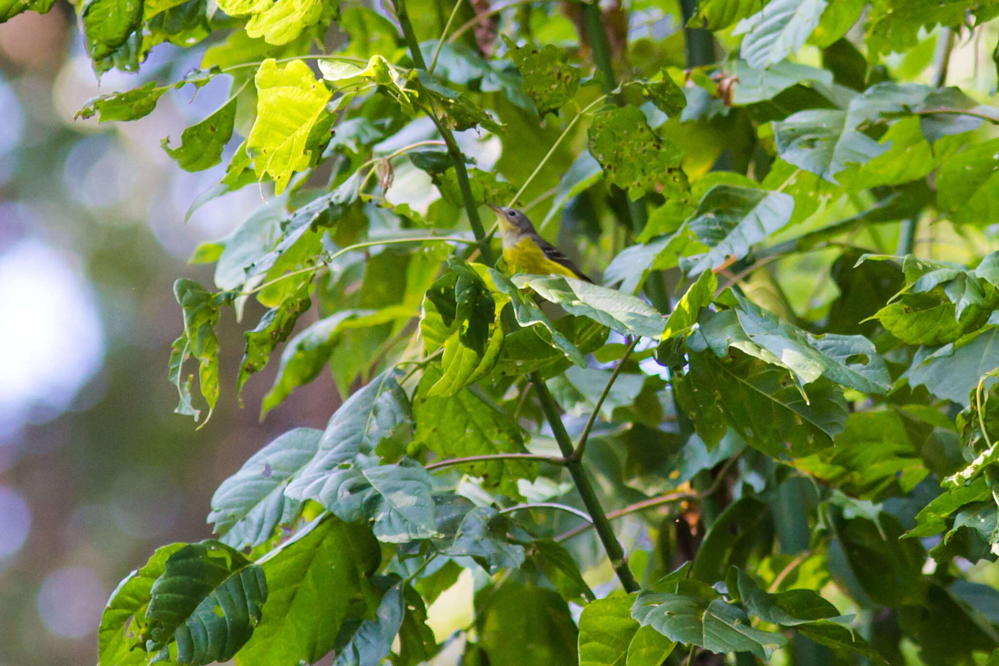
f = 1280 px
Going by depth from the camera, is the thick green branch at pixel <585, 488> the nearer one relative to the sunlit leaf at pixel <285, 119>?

nope

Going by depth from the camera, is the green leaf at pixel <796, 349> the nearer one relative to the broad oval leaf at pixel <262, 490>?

yep

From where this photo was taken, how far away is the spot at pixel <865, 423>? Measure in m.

1.607

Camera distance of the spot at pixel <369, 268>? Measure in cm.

191.5

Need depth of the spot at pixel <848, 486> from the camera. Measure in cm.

169.1

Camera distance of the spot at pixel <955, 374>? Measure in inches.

53.2

